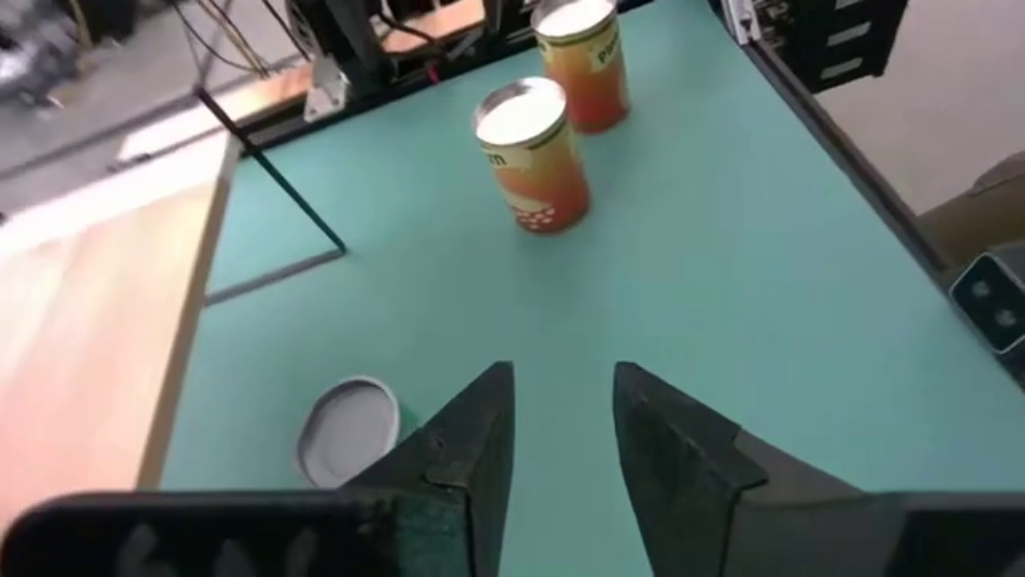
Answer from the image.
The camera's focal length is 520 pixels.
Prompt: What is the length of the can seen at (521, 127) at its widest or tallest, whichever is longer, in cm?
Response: It's about 11.3 cm long.

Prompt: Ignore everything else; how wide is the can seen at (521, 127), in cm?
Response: Around 6.0 cm, I'd say.

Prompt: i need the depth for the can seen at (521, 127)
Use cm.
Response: The can seen at (521, 127) sits about 34.7 cm away.

